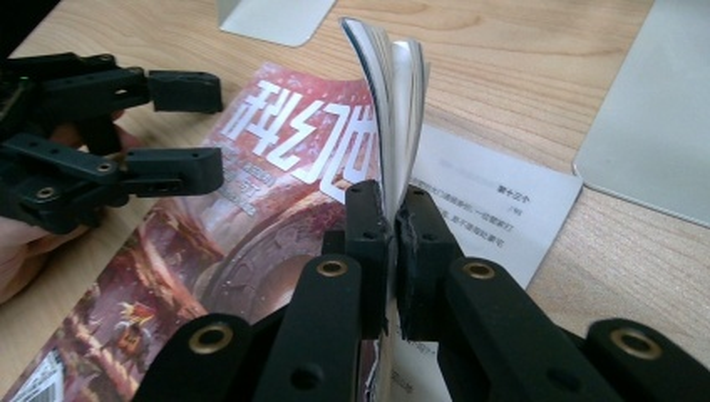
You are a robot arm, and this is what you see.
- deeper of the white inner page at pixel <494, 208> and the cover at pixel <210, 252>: The cover
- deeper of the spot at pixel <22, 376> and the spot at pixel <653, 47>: The spot at pixel <22, 376>
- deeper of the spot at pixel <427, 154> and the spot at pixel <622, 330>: The spot at pixel <427, 154>
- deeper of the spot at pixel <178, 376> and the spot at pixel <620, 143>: The spot at pixel <620, 143>
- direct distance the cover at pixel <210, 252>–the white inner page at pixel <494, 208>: 14.2 cm
